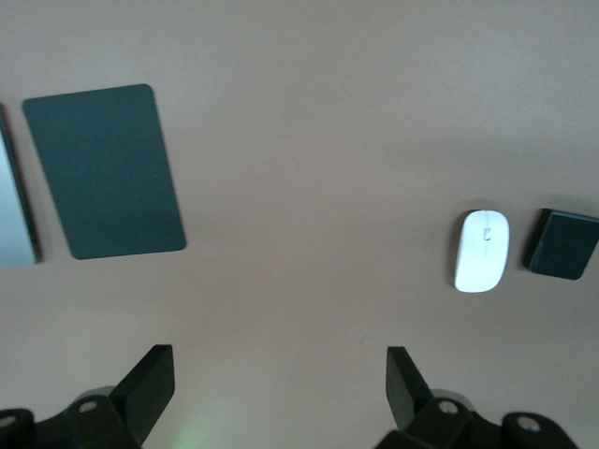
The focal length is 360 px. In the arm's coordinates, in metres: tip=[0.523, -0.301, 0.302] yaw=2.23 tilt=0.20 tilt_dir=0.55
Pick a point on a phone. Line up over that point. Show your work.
Phone: pixel (563, 243)
Going straight down, the gripper lands at: (299, 208)
Gap right in the picture ≈ 0.332 m
Gap up in the picture ≈ -0.048 m
Picture right, in the arm's axes = (cos(yaw), sin(yaw)) = (cos(2.23), sin(2.23)) = (-0.612, 0.790)
Picture up, in the arm's axes = (-sin(yaw), cos(yaw)) = (-0.790, -0.612)
Move = gap right · picture right + gap up · picture up = 0.332 · (-0.612, 0.790) + (-0.048) · (-0.790, -0.612) = (-0.165, 0.292) m
Target = tip + move = (0.523, -0.301) + (-0.165, 0.292) = (0.358, -0.009) m
Distance to move = √((-0.165)² + 0.292²) = 0.335 m
Already lined up (within 0.02 m)? 0.335 ≥ 0.02, so no
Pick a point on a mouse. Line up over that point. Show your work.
Mouse: pixel (483, 251)
Going straight down, the gripper lands at: (299, 208)
Gap right in the picture ≈ 0.226 m
Gap up in the picture ≈ -0.051 m
Picture right, in the arm's axes = (cos(yaw), sin(yaw)) = (cos(2.23), sin(2.23)) = (-0.612, 0.790)
Picture up, in the arm's axes = (-sin(yaw), cos(yaw)) = (-0.790, -0.612)
Move = gap right · picture right + gap up · picture up = 0.226 · (-0.612, 0.790) + (-0.051) · (-0.790, -0.612) = (-0.098, 0.210) m
Target = tip + move = (0.523, -0.301) + (-0.098, 0.210) = (0.425, -0.091) m
Distance to move = √((-0.098)² + 0.210²) = 0.232 m
Already lined up (within 0.02 m)? 0.232 ≥ 0.02, so no
